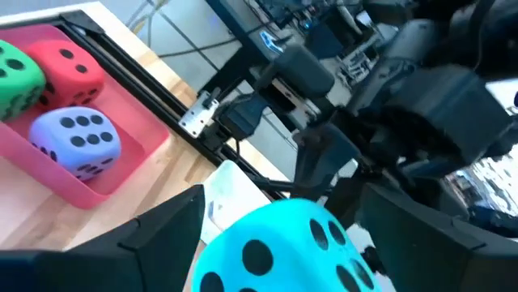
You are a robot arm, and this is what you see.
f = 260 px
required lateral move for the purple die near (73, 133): left
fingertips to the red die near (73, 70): 415 mm
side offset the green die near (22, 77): 308 mm left
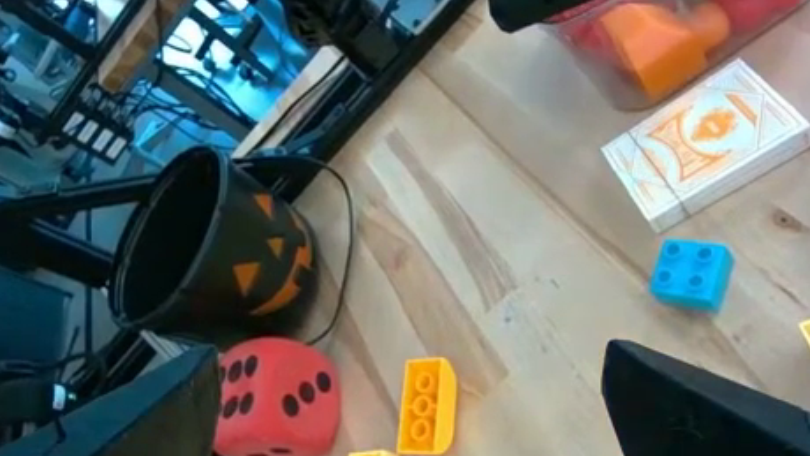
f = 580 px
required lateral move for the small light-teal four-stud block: right
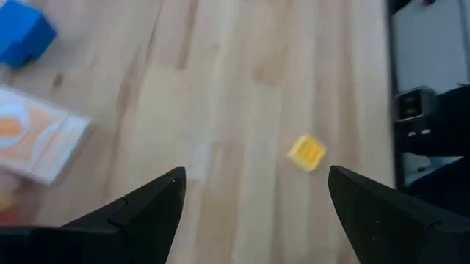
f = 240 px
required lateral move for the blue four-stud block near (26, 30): left
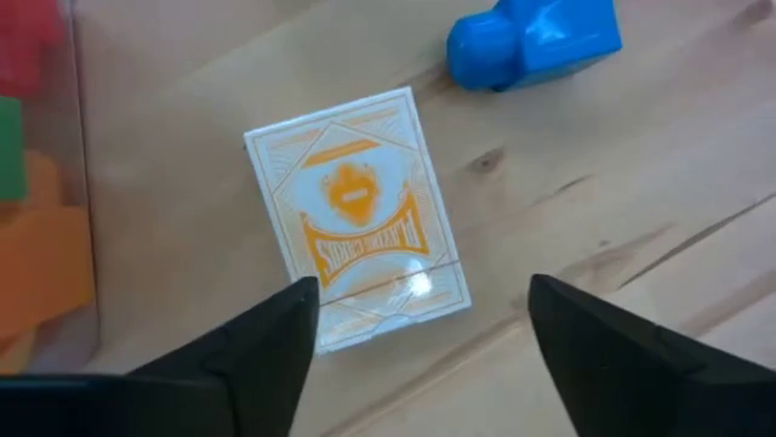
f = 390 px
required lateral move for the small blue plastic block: right
